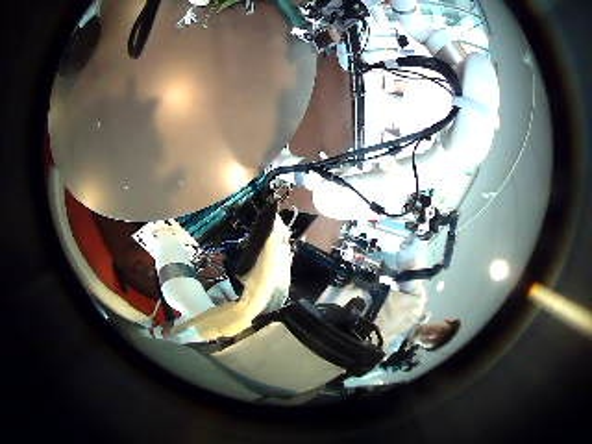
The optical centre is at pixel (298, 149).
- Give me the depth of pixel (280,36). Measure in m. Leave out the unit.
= 0.344
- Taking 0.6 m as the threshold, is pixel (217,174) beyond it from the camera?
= No.
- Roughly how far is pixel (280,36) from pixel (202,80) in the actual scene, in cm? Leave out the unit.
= 27.2
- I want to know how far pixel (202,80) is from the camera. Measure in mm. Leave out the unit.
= 227
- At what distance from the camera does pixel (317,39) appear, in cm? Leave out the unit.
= 30.9
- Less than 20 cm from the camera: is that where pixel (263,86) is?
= No.
